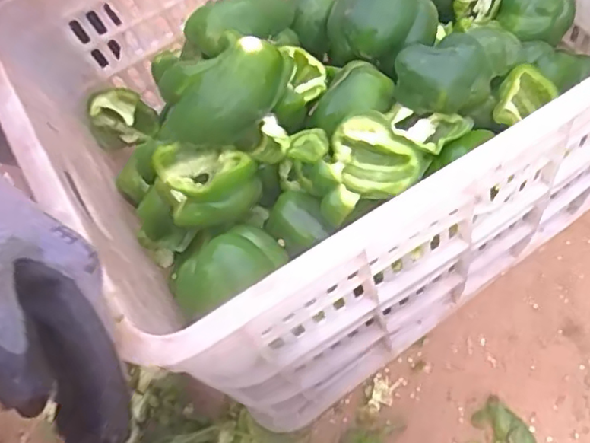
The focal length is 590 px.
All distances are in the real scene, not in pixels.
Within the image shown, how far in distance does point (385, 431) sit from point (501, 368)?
0.130 metres

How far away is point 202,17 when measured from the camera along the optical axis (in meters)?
0.533

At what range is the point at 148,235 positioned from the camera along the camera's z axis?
51.2 centimetres

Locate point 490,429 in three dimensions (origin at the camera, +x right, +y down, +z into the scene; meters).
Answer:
(0.187, 0.197, 0.562)

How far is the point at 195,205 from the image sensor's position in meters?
0.434

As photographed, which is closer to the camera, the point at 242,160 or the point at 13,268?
the point at 13,268

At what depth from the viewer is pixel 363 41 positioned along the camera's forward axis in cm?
51.1

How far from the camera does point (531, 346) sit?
0.582 metres

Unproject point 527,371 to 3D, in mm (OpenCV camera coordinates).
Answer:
(229, 148, 572)

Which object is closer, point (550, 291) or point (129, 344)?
point (129, 344)

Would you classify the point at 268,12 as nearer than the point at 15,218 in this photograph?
No

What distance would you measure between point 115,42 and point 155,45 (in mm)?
38

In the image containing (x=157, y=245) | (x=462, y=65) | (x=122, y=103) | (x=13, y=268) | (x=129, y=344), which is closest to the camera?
(x=13, y=268)

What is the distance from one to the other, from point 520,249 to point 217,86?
348 millimetres

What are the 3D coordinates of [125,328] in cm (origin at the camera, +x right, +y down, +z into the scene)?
(-8.7, 5.5, 34.0)

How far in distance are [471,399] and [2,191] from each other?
0.450m

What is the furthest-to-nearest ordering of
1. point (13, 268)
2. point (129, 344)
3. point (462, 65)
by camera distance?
1. point (462, 65)
2. point (129, 344)
3. point (13, 268)

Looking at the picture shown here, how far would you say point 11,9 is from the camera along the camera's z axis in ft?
1.622

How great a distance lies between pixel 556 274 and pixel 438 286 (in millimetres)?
189

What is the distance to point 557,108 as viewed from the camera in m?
0.343

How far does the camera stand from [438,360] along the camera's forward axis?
594 millimetres

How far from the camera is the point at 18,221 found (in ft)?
0.967

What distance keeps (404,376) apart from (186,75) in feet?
1.138
